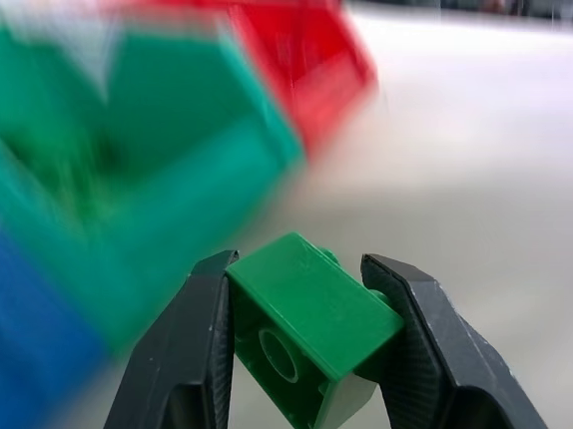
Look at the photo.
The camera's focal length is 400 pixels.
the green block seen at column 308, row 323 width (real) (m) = 0.040
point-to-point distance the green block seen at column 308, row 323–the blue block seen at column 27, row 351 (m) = 0.069
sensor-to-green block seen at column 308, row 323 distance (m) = 0.074
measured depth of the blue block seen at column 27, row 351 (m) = 0.093
